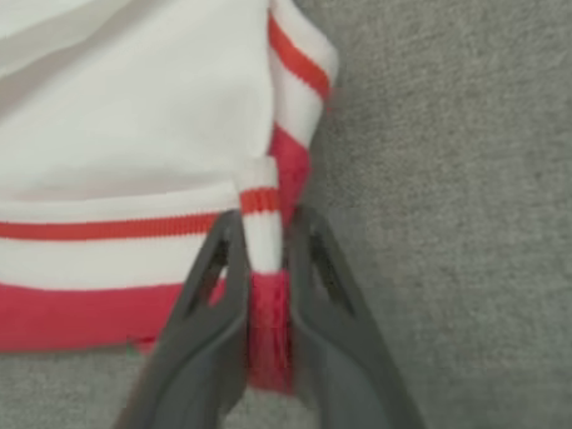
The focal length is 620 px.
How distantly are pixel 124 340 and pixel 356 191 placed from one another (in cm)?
5.9

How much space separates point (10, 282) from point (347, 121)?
0.089m

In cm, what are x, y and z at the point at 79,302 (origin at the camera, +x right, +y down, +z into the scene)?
(-4.5, 1.9, 13.6)

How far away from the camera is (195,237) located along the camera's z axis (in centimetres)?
12.2

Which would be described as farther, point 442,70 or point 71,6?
point 71,6

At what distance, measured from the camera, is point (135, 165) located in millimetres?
126

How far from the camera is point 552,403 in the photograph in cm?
10.0

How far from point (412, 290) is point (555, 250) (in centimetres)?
2.3

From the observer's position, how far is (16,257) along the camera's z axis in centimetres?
14.4

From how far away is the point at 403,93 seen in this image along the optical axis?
0.370 feet

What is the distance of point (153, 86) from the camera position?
0.412 ft

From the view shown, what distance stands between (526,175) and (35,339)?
111mm

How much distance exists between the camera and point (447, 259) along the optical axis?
106mm

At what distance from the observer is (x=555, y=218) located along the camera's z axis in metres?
0.100

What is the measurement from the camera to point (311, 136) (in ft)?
0.371

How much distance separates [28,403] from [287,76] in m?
0.102

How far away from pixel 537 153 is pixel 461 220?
0.016 meters

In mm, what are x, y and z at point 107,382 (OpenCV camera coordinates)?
(-40, 37, 139)

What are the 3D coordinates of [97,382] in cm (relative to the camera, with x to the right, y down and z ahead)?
(-4.3, 3.8, 14.1)

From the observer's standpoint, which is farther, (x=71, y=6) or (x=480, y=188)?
(x=71, y=6)
